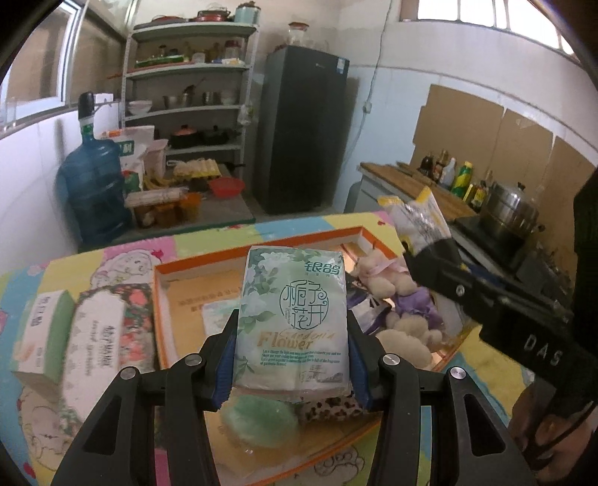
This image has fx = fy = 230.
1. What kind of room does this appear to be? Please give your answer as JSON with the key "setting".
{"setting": "kitchen"}
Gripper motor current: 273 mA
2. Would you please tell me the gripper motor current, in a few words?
273 mA
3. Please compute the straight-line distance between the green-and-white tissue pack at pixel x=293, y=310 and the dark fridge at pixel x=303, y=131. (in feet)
6.1 feet
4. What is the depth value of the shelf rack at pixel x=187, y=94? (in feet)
4.4 feet
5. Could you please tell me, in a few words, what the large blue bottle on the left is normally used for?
Holding drinking water
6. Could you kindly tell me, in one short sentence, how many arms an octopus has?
An octopus has eight arms.
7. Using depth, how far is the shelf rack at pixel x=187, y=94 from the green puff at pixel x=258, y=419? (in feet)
6.7 feet
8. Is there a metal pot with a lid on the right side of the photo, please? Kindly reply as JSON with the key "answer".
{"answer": "yes"}
